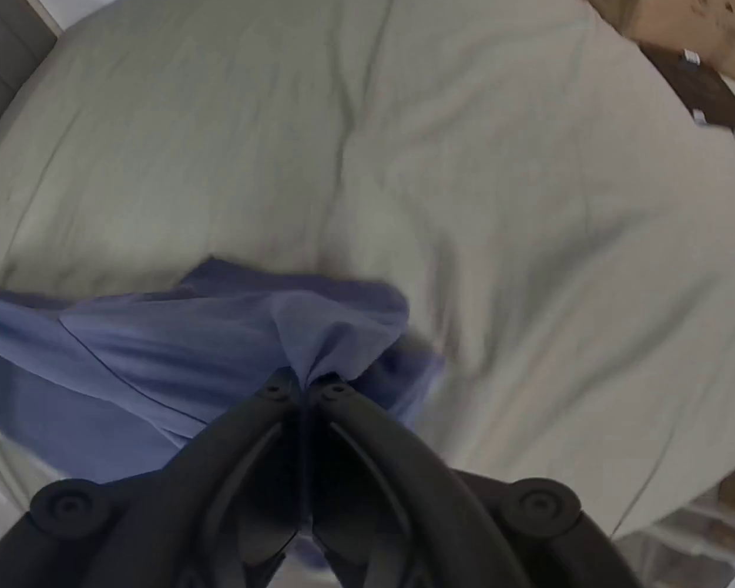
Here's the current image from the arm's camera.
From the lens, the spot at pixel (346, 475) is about 7.6 cm away.
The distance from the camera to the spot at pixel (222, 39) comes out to 35.8 cm.
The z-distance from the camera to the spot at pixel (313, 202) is 27.2 cm.
